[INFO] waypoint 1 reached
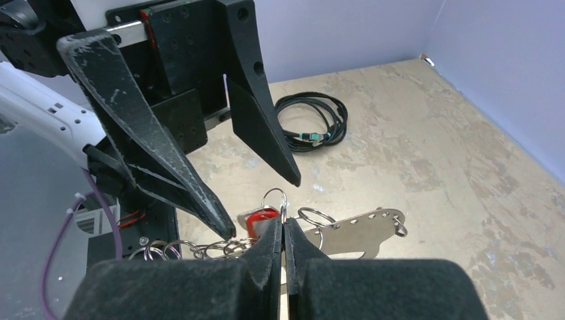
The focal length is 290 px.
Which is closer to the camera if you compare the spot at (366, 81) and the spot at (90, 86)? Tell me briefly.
The nearer one is the spot at (90, 86).
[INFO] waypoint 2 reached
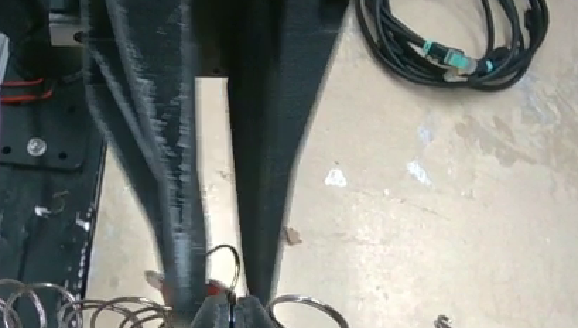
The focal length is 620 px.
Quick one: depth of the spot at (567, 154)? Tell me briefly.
It's 21.6 inches away.
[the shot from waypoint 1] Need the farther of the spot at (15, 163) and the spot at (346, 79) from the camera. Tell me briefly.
I think the spot at (346, 79).
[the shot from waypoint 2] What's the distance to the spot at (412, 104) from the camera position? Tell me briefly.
The camera is 21.1 inches from the spot at (412, 104).
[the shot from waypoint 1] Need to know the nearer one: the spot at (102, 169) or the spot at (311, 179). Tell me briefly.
The closer one is the spot at (102, 169).
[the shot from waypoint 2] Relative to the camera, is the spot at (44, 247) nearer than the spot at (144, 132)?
nope
